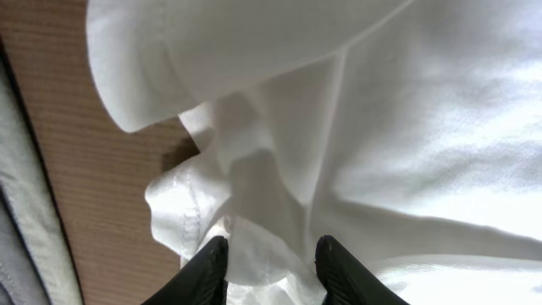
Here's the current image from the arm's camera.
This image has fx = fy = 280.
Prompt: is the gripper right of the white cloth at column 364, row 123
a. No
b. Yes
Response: a

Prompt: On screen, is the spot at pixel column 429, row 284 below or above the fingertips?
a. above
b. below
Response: b

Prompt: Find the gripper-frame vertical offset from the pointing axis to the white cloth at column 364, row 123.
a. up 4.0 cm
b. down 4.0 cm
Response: a

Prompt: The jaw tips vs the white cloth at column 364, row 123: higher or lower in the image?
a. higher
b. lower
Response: b

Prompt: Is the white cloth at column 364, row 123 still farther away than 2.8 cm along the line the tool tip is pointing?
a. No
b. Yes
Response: a

